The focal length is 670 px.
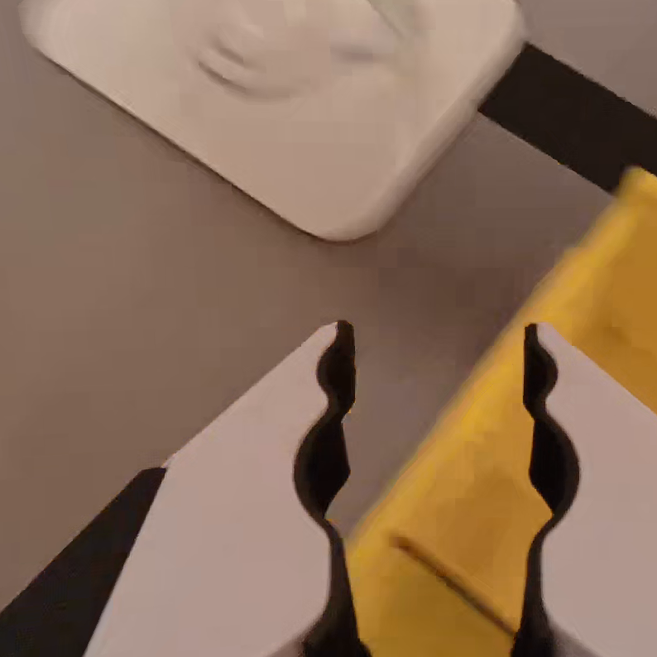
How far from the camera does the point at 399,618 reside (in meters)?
0.273

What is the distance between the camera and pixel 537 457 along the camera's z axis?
104 millimetres

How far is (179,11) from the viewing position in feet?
1.299

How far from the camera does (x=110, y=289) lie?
358mm

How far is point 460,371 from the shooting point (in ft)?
1.000

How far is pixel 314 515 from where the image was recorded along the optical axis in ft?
0.274

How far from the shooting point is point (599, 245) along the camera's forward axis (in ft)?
0.686

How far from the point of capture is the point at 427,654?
0.872 feet
